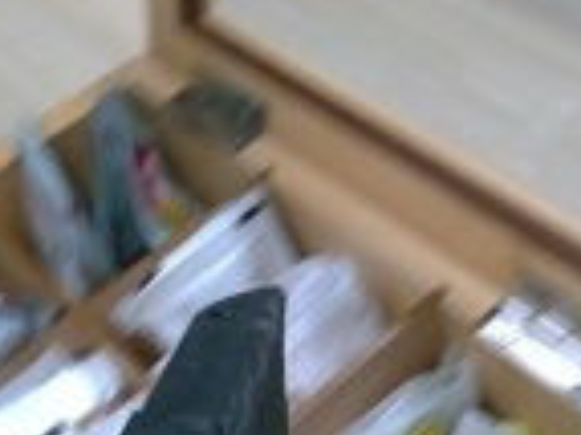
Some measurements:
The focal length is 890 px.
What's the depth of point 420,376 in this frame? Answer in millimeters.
232
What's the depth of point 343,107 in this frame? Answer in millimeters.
262
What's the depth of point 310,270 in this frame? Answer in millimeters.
258
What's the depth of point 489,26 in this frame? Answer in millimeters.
426
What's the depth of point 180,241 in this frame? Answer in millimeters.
255
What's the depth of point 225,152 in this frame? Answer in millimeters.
281
